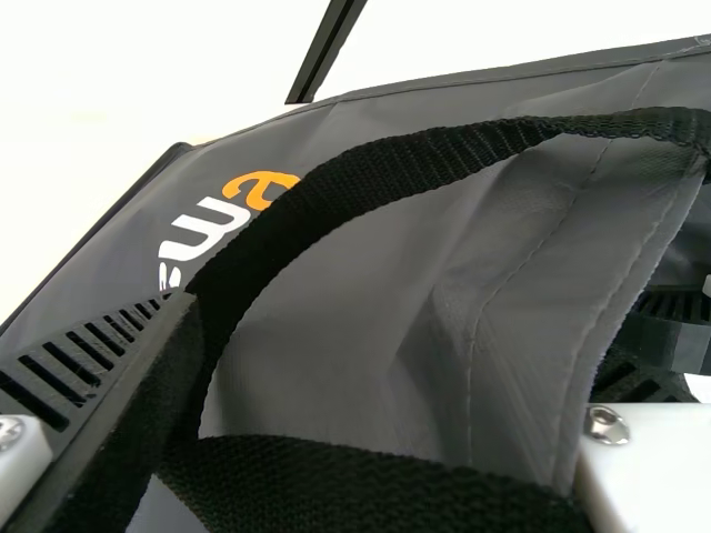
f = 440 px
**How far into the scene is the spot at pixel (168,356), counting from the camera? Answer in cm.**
It's about 9.4 centimetres away.

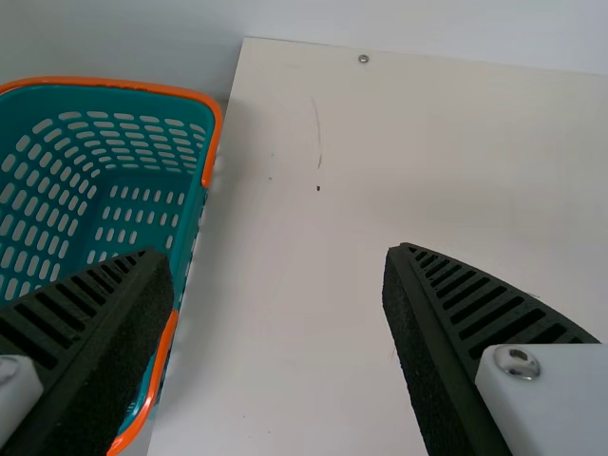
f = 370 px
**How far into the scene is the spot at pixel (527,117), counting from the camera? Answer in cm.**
It's about 46.9 centimetres away.

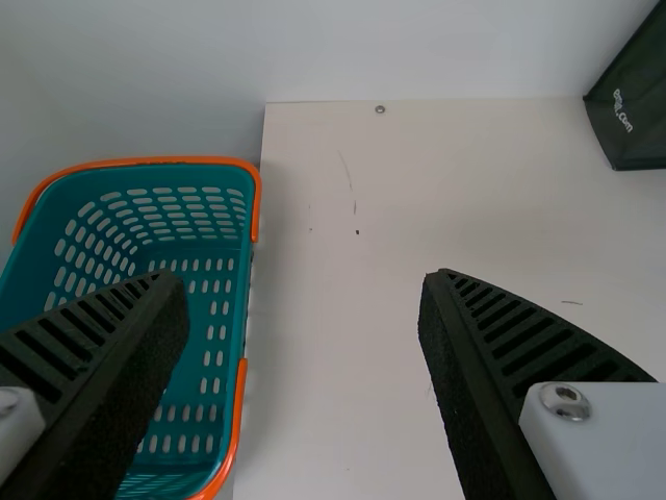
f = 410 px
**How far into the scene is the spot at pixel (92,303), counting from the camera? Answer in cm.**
It's about 9.4 centimetres away.

